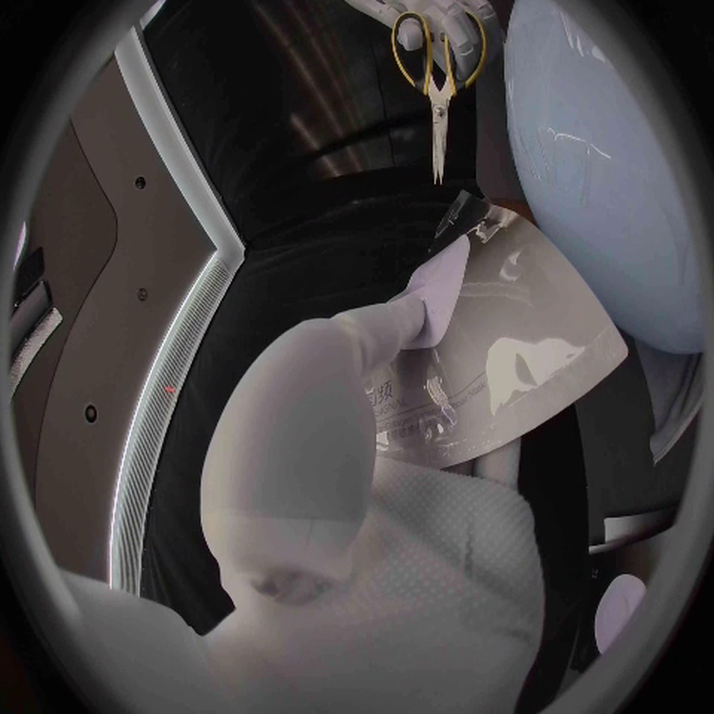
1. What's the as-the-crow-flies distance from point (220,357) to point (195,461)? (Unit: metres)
The distance is about 0.424 metres.
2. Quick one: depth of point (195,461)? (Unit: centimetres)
The depth is 65.0 centimetres.
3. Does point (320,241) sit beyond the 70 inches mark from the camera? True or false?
false
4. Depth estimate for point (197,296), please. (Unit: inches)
Close to 36.6 inches.
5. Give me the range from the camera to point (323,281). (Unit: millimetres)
About 928 millimetres.
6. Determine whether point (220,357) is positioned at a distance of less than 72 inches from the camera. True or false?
true
